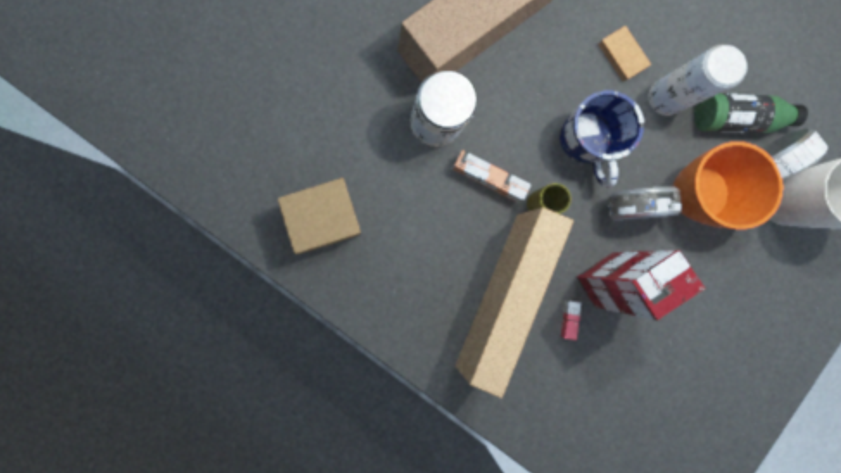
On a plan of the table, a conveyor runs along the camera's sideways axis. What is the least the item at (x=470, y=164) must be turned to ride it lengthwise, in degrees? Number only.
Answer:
27
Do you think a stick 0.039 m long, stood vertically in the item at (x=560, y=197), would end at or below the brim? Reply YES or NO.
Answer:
YES.
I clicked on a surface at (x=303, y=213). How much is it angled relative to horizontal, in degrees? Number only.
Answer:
0
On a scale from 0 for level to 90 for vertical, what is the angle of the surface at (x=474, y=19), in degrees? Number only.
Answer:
0
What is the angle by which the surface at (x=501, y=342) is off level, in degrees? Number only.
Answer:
0
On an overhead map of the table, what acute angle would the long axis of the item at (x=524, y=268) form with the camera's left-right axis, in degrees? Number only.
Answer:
67
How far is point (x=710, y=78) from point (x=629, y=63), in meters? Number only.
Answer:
0.135
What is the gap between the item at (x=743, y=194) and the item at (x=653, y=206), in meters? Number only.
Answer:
0.008
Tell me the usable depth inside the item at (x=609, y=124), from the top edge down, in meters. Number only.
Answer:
0.071
